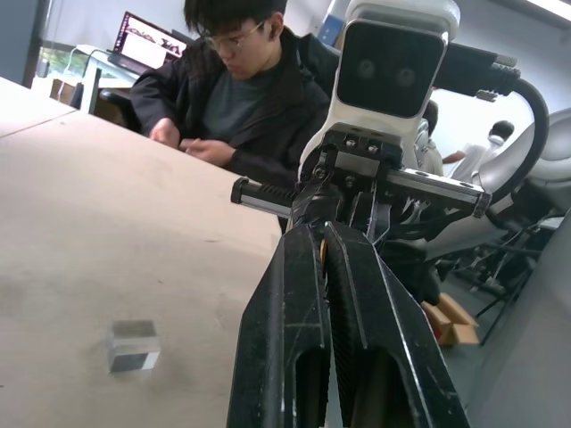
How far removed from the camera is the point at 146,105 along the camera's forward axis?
101.9 cm

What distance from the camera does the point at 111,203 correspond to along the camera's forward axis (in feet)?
1.314

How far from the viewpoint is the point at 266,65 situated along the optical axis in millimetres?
922

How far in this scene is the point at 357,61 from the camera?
159 millimetres

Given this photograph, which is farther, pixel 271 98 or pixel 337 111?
pixel 271 98

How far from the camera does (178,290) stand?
316mm

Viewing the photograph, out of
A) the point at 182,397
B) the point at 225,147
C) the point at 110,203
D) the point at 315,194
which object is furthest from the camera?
the point at 225,147

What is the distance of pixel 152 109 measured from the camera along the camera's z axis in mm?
1006

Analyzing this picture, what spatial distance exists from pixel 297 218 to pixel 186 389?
16.5 centimetres

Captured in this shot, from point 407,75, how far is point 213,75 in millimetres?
927

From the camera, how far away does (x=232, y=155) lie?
88.0cm

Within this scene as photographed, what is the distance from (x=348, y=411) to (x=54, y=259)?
11.68 inches

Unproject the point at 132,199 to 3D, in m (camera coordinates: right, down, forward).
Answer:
(-0.187, -0.019, 0.433)

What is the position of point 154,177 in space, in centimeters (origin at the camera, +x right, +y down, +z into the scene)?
(-19.0, -5.4, 51.8)

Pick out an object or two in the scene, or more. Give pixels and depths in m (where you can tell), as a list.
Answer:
- small clear holder (134, 344)
- person (241, 98): 0.963 m

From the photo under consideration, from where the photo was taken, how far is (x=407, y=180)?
16.5cm

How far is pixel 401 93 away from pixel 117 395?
0.230 m

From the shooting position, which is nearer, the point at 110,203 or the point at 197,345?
the point at 197,345
